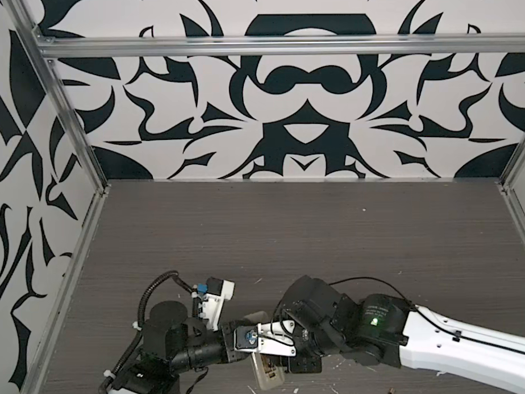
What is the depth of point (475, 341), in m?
0.480
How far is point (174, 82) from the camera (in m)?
1.021
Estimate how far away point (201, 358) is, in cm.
69.4
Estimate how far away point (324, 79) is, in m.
1.034
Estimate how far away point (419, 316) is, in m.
0.519
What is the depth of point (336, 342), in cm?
55.3
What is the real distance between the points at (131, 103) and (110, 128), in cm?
11.0
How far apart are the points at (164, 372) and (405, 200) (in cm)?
82.8
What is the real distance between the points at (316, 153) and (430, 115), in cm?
31.5
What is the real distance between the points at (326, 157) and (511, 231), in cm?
52.8
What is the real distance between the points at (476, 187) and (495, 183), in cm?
6.6
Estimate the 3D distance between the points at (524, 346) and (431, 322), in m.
0.098
